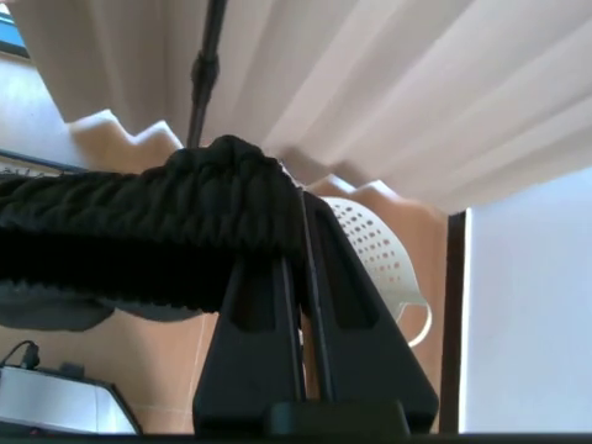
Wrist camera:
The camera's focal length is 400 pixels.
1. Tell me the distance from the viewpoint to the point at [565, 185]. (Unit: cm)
115.4 centimetres
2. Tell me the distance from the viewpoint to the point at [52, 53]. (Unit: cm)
87.6 centimetres
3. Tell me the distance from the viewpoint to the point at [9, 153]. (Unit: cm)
112.0 centimetres
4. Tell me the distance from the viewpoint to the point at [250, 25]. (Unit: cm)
80.0 centimetres
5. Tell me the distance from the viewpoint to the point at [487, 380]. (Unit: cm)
128.0 centimetres
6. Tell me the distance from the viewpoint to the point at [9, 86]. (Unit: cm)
116.9 centimetres
